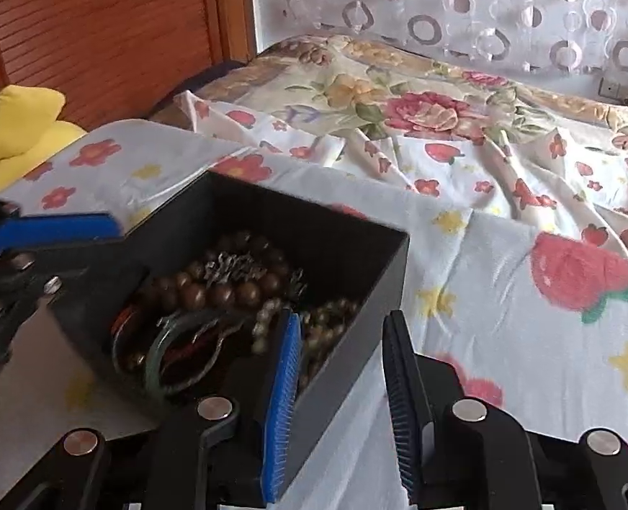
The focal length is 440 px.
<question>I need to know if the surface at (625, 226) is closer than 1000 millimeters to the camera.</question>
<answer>yes</answer>
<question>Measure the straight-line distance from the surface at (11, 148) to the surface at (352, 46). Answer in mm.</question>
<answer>1010 millimeters</answer>
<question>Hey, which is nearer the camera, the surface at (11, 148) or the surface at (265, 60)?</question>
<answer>the surface at (11, 148)</answer>
